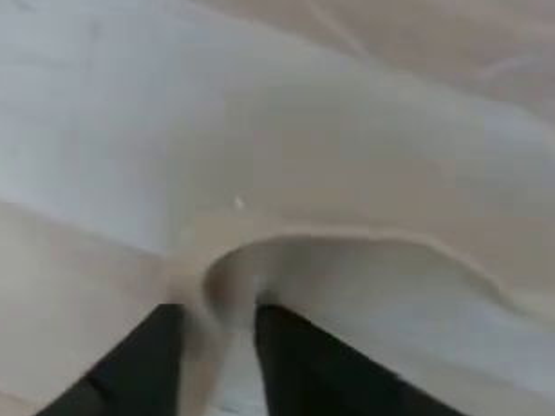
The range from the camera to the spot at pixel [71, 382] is twelve centimetres.
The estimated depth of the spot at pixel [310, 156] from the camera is ten centimetres.
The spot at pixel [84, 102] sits ten centimetres from the camera.
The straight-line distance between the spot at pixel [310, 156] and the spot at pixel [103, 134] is four centimetres.
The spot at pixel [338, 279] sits eleven centimetres from the camera.
